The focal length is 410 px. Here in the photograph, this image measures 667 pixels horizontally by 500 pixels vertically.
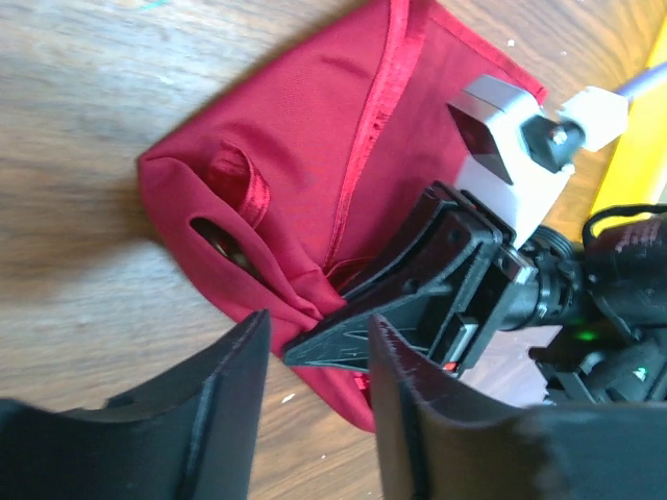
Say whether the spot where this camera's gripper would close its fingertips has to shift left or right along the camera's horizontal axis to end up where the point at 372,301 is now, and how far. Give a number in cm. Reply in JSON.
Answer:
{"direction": "right", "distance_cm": 2.5}

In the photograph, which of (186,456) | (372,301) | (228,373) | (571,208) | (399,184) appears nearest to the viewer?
(186,456)

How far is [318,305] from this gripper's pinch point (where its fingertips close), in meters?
0.07

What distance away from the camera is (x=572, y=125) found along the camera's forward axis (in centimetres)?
16.7

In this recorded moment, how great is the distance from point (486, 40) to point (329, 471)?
1.118ft

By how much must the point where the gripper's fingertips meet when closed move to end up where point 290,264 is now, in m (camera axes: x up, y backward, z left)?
(0.019, -0.054, 0.017)

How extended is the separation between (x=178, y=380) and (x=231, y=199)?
0.328 feet

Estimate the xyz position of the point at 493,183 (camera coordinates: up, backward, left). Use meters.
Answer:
(0.036, -0.208, -0.079)

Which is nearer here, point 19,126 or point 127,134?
point 19,126

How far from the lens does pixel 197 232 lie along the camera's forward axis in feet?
0.53

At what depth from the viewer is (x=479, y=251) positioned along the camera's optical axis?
19.1cm

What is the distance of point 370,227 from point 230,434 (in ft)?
0.58

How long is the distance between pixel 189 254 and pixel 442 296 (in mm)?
125

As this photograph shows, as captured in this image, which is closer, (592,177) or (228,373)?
(228,373)

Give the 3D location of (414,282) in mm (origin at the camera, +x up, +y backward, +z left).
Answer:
(-15, -205, -37)

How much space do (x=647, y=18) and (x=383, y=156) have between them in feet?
1.28

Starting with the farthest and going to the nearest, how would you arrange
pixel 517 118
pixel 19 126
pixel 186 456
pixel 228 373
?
pixel 517 118
pixel 19 126
pixel 228 373
pixel 186 456

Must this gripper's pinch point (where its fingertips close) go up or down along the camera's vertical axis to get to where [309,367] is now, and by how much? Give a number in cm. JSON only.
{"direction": "down", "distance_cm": 4.3}

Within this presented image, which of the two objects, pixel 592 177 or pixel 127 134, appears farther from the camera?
pixel 592 177

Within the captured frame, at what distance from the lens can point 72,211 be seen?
5.66 inches

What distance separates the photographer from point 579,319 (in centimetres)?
25.4

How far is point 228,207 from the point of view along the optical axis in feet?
0.54

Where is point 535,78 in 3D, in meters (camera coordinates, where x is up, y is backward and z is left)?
(0.136, -0.314, -0.152)

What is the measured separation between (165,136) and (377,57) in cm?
10.3

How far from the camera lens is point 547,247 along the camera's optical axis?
9.38 inches

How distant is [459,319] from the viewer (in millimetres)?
211

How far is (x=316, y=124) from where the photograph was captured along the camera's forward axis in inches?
7.58
